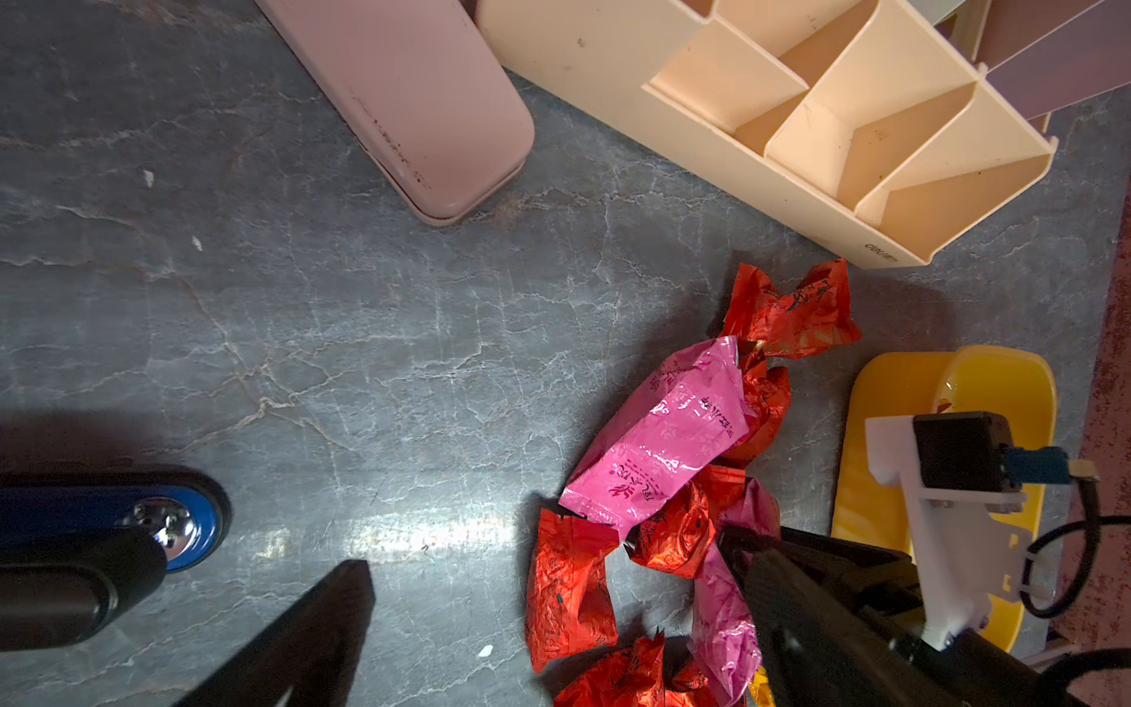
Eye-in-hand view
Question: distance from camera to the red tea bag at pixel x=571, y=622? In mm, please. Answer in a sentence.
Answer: Relative to the camera, the red tea bag at pixel x=571, y=622 sits at a depth of 217 mm.

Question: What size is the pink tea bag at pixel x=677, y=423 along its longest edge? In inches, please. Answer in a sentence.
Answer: The physical length of the pink tea bag at pixel x=677, y=423 comes to roughly 4.9 in.

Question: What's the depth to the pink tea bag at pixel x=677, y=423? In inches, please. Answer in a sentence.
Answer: In this image, the depth of the pink tea bag at pixel x=677, y=423 is roughly 8.5 in.

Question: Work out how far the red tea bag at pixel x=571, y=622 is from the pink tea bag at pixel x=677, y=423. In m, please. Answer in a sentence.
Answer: Measured in 3D, the distance from the red tea bag at pixel x=571, y=622 to the pink tea bag at pixel x=677, y=423 is 0.117 m.

